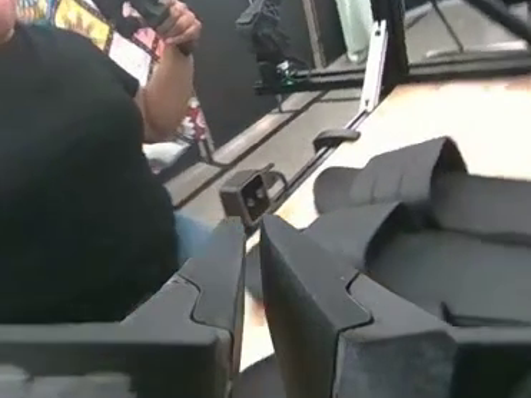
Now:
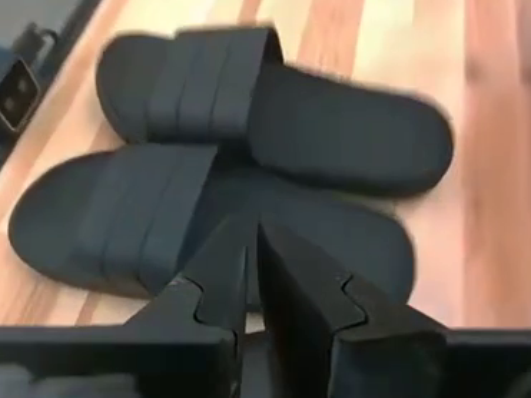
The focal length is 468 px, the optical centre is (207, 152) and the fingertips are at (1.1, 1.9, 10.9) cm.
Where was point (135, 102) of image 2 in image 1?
[339, 198]
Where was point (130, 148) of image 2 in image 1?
[324, 214]
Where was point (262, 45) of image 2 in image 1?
[439, 146]
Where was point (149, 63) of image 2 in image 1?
[350, 175]
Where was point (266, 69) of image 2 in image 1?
[449, 172]
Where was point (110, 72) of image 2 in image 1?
[322, 184]
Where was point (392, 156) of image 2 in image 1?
out of view
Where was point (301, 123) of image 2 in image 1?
[487, 205]
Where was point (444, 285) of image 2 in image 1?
out of view
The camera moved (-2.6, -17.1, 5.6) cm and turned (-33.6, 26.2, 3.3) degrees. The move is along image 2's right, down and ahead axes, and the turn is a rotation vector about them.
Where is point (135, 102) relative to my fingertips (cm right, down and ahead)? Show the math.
Same point in image 1: (339, 198)
Lens distortion: small
With the camera's turn undone = (339, 198) rotated by (33.6, -26.2, -3.3) degrees = (110, -102)
Parallax in y = -102 - 102 = -204 px
Pixels from centre = -102 - 152 = -254 px
Depth = (focal length * move down - pixels from centre * move ahead) / parallax = (468 * (-17.1) - (-254) * 5.6) / (-204) = (-8002.8 - (-1422.4)) / (-204) = -6580.4 / (-204) = 32.3 cm
Right of the camera = (x - centre x) * depth / focal length = (135 - 207) * 32.3 / 468 = -5.0 cm
Down from the camera = (y - centre y) * depth / focal length = (102 - 152) * 32.3 / 468 = -3.5 cm
From the fingertips = (right, down, depth) - fingertips = (-5.0, -3.5, 32.3) - (1.1, 1.9, 10.9) = (-6.1, -5.4, 21.4) cm
Would the fingertips close on that exact spot? no
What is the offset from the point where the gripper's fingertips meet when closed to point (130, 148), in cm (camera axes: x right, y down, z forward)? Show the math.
Same point in image 1: (324, 214)
Lens distortion: small
With the camera's turn undone = (324, 214) rotated by (33.6, -26.2, -3.3) degrees = (95, -83)
Parallax in y = -83 - 148 = -231 px
Pixels from centre = -83 - 152 = -235 px
Depth = (focal length * move down - pixels from centre * move ahead) / parallax = (468 * (-17.1) - (-235) * 5.6) / (-231) = (-8002.8 - (-1316)) / (-231) = -6686.8 / (-231) = 28.9 cm
Right of the camera = (x - centre x) * depth / focal length = (130 - 207) * 28.9 / 468 = -4.8 cm
Down from the camera = (y - centre y) * depth / focal length = (148 - 152) * 28.9 / 468 = -0.2 cm
From the fingertips = (right, down, depth) - fingertips = (-4.8, -0.2, 28.9) - (1.1, 1.9, 10.9) = (-5.9, -2.1, 18.0) cm
Would the fingertips close on that exact spot? no
